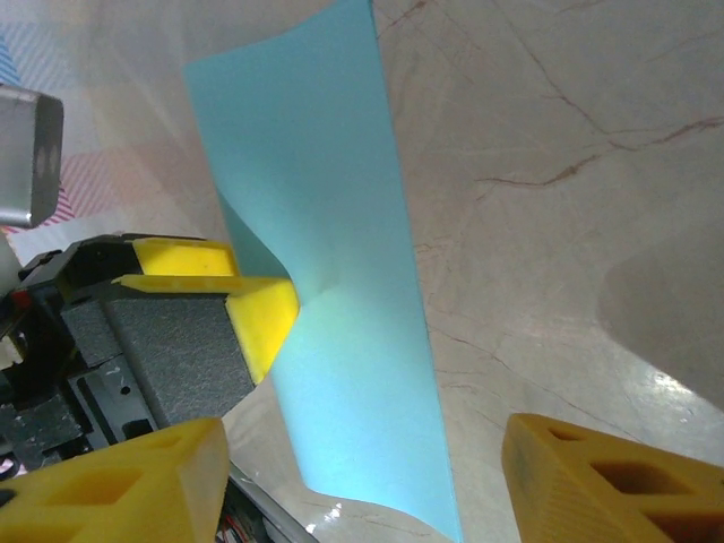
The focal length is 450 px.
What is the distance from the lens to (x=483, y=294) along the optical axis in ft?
0.404

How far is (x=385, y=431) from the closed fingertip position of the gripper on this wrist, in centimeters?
10.0

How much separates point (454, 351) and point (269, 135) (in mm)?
108

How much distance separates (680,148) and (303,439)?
232 mm

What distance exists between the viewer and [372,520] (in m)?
0.226

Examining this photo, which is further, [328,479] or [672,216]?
[328,479]

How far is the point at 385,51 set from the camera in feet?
0.392

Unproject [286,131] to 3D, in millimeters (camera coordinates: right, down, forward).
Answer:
(-26, -53, 166)

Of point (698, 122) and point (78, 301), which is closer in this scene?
point (698, 122)

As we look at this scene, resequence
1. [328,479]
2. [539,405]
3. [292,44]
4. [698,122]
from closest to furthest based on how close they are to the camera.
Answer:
[698,122], [539,405], [292,44], [328,479]

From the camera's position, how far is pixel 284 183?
0.586ft

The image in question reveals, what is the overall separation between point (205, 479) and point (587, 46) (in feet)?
0.357

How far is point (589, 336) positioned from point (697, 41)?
6.2 centimetres

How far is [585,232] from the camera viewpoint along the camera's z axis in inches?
3.79

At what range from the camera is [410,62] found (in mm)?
115

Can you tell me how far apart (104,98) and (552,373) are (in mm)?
344

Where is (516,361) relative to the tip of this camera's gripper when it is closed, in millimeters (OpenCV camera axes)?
(43, -11, 30)

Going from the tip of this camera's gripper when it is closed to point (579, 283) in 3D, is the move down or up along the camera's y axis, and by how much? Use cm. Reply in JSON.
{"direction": "up", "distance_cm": 3.3}

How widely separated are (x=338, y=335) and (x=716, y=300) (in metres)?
0.131

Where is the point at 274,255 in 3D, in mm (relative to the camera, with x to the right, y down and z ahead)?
(-38, -8, 206)

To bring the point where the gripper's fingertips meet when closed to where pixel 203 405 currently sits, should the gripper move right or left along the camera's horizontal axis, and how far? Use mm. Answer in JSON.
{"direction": "left", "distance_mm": 53}

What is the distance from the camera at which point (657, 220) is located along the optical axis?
0.279ft

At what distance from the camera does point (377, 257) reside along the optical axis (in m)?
0.152

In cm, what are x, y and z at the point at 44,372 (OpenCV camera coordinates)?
(-10.0, 3.2, 14.1)

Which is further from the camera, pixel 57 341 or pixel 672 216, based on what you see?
pixel 57 341

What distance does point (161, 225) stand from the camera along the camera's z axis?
1.044 feet

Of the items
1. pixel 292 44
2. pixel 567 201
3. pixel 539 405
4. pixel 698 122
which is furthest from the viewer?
pixel 292 44
